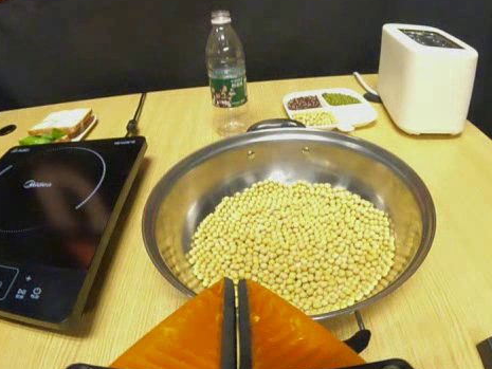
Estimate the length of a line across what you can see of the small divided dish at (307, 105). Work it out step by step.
Actual size ≈ 16.7 cm
Edges: (285, 109), (374, 109)
Size in the image = 374 - 285 = 89 px
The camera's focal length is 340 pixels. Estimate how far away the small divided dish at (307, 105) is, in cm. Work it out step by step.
Depth = focal length * actual size / size in the image = 340 * 16.7 / 89 = 63.8 cm
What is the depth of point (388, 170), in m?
0.32
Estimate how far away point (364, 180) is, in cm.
34.2
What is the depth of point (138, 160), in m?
0.42
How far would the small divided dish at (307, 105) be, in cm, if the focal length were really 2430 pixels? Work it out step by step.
Depth = focal length * actual size / size in the image = 2430 * 16.7 / 89 = 456.0 cm
